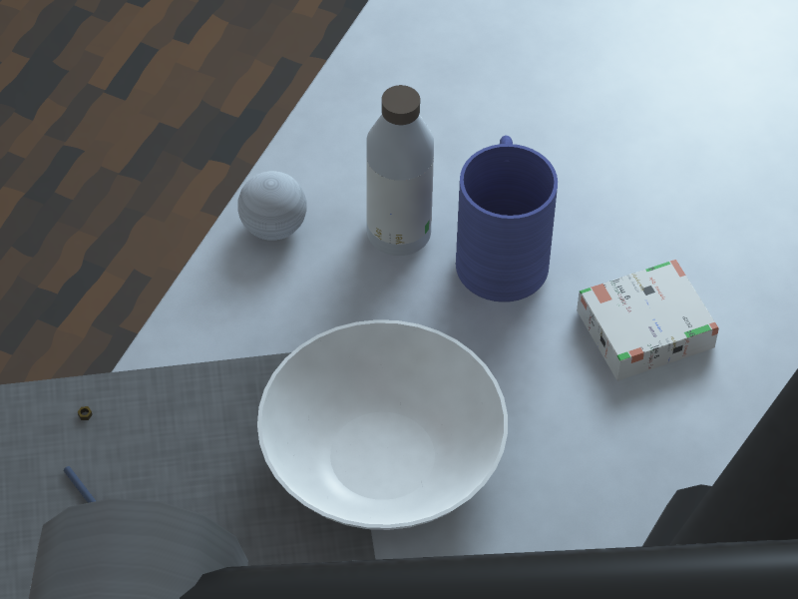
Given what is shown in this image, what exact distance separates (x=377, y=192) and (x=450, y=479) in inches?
9.67

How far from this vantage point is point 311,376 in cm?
164.7

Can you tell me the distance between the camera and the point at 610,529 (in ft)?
5.257

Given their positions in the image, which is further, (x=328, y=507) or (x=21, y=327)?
(x=21, y=327)

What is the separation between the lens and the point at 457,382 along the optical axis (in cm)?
164.6

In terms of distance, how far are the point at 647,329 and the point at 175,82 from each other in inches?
62.87

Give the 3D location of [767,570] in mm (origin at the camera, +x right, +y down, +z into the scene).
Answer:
(152, 112, 881)

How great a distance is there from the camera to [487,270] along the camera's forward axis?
1.702 meters

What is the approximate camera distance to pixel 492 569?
0.902 meters

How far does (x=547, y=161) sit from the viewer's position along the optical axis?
1682 millimetres

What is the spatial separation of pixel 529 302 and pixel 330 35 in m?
1.546

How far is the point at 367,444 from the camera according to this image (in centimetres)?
164.0

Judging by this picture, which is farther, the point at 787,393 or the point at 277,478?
the point at 277,478

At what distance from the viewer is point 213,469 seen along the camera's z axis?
64.15 inches

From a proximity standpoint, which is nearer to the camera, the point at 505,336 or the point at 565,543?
the point at 565,543

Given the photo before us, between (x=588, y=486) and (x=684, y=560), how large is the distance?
0.733 metres

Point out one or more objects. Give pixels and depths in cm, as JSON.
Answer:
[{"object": "ball", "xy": [271, 206], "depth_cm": 172.5}, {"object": "bowl", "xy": [382, 424], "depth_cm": 165.1}]

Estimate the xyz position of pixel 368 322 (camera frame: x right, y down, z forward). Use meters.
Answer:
(-0.023, 0.018, 1.651)
